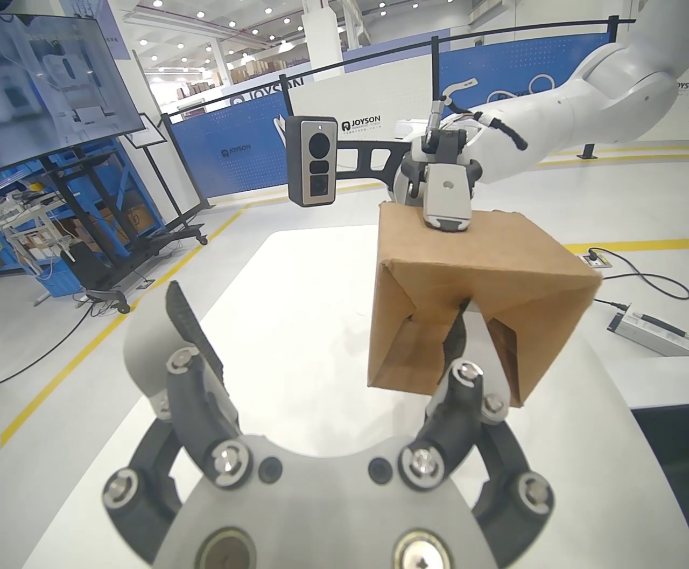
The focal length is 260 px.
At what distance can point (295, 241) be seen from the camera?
0.688m

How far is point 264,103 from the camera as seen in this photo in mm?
2648

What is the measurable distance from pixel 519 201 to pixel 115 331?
3.037 metres

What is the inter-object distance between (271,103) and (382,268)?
326.5 centimetres

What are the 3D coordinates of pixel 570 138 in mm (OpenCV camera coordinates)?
(297, -186, 293)

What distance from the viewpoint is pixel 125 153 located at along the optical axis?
238.1cm

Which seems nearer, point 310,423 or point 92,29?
point 310,423

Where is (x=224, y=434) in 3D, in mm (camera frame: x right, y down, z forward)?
(-27, 37, 64)

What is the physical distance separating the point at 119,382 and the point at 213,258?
117.8cm

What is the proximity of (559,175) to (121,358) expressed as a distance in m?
3.622

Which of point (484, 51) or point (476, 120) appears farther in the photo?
point (484, 51)

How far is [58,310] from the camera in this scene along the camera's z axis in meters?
2.036

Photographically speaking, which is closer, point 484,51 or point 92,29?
point 92,29

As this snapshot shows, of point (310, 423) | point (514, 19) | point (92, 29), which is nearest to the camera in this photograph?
point (310, 423)

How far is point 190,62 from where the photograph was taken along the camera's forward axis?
409.5cm

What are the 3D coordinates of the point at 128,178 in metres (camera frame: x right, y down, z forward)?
(-2.026, -1.121, 2.495)

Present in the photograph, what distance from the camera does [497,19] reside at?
3760mm

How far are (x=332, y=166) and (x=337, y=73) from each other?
3022 mm

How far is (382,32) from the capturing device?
4.785m

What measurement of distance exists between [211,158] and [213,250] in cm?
157.3

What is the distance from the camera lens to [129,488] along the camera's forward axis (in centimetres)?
6.0

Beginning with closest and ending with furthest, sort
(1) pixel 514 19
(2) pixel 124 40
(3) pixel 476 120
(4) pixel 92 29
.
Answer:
(3) pixel 476 120, (4) pixel 92 29, (2) pixel 124 40, (1) pixel 514 19

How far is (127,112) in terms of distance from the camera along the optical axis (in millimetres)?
1969
